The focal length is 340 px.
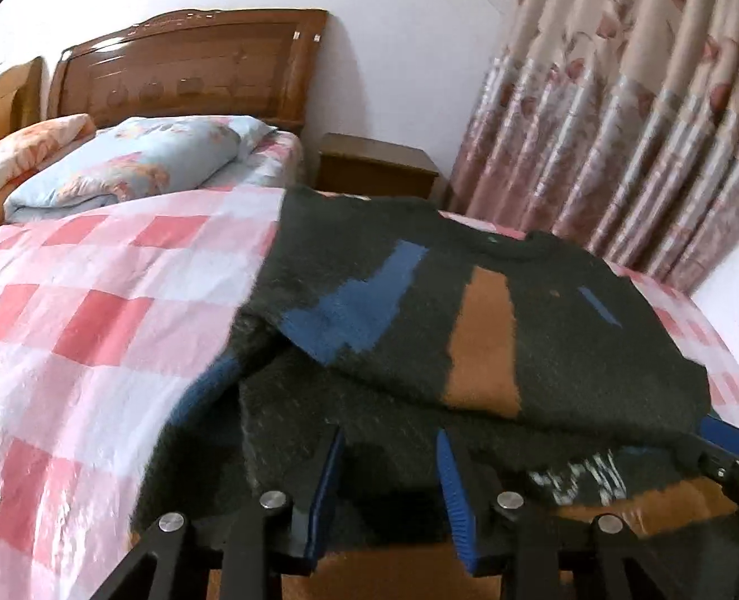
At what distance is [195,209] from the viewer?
27.0 cm

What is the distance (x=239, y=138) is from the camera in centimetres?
93.6

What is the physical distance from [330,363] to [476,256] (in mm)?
173

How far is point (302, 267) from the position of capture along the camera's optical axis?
18.5 cm

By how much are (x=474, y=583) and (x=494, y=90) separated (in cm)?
145.3

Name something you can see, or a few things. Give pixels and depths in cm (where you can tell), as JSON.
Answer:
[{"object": "curtain", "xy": [649, 138], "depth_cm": 45.7}, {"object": "dark blue-and-orange-striped sweater", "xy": [455, 339], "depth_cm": 16.6}, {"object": "checked bedspread", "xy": [62, 378]}]

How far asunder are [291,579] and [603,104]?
3.212 feet

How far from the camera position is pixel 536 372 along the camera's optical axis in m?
0.155

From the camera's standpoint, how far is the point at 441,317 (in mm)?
178

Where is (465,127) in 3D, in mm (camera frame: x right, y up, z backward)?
(426, 814, -1413)

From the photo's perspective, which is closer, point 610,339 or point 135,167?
point 610,339

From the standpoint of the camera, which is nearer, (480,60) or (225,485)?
(225,485)

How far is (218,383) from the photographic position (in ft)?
0.421

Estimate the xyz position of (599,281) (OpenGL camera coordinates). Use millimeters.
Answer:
(229, 25, -289)

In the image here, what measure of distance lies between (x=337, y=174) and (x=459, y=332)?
1189 millimetres

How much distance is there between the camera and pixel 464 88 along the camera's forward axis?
4.240 feet

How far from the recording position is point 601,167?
0.622 metres

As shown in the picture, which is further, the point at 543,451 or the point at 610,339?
the point at 610,339
